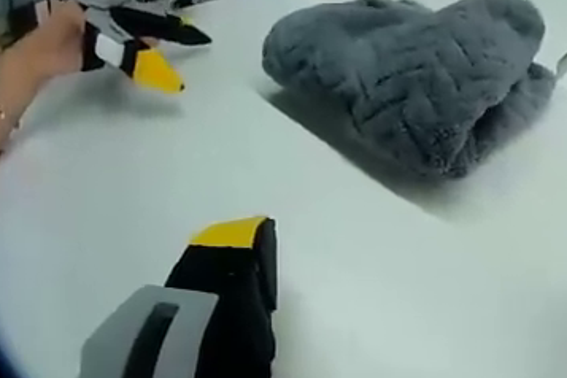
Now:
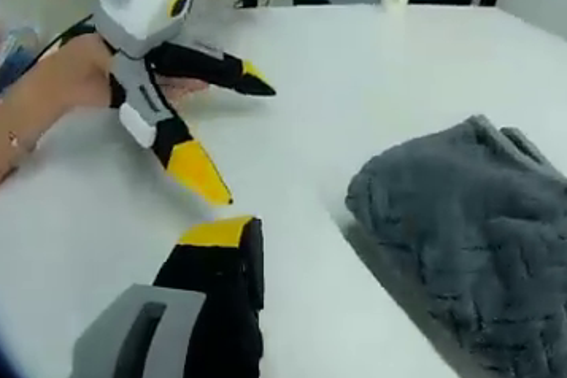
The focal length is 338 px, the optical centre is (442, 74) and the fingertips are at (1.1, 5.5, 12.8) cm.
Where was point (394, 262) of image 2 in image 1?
[304, 91]
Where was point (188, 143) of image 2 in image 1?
[147, 52]
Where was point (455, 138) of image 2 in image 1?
[347, 5]
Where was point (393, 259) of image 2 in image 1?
[302, 90]
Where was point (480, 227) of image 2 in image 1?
[366, 37]
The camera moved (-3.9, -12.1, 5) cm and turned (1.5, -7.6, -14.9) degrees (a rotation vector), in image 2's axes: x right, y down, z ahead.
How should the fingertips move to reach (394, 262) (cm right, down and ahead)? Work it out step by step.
Same point in image 1: (304, 91)
Lens distortion: too large to triangulate
Depth ≈ 17.9 cm
Right of the camera ≈ -2.9 cm
Down from the camera ≈ 11.4 cm
Offset = (right, down, depth) - fingertips = (-2.9, 11.4, 17.9) - (1.1, 5.5, 12.8) = (-4.0, 5.9, 5.1) cm
Is that point where the fingertips would close? no
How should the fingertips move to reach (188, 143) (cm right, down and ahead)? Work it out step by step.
Same point in image 1: (147, 52)
Lens distortion: too large to triangulate
Depth ≈ 17.2 cm
Right of the camera ≈ -16.7 cm
Down from the camera ≈ 4.6 cm
Offset = (right, down, depth) - fingertips = (-16.7, 4.6, 17.2) - (1.1, 5.5, 12.8) = (-17.8, -0.9, 4.4) cm
Is that point where the fingertips would close? no
